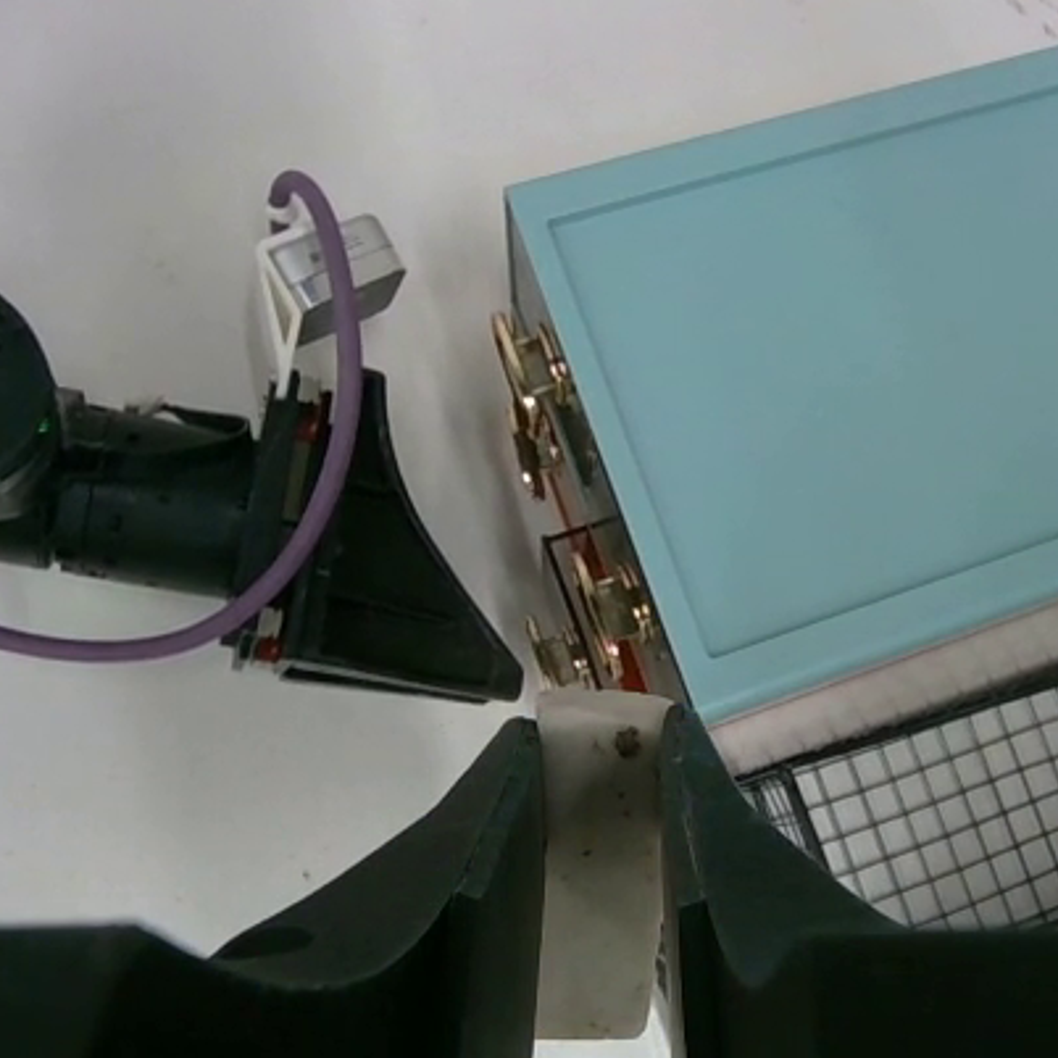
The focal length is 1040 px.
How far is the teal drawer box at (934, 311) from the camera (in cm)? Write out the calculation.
Physical span: about 15.9 cm
Edge pixels: (856, 100), (1041, 601)
Span in the image = sqrt((1041 - 856)^2 + (601 - 100)^2) = 534 px
Depth = focal length * physical span / span in the image = 1040 * 15.9 / 534 = 31.0 cm
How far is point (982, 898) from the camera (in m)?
0.413
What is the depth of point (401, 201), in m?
0.451
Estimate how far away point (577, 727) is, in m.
0.135
